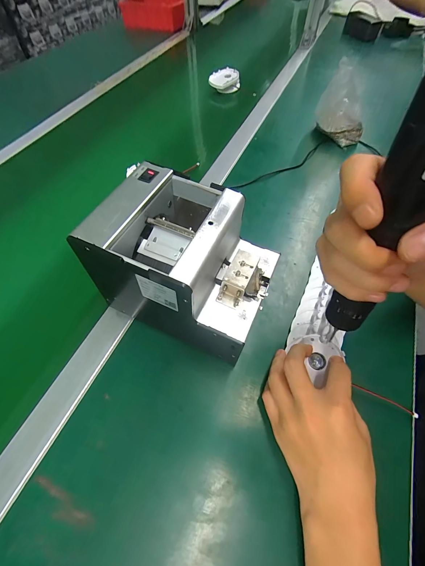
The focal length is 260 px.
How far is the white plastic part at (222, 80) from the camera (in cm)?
73.2
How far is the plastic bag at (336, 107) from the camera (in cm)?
54.3
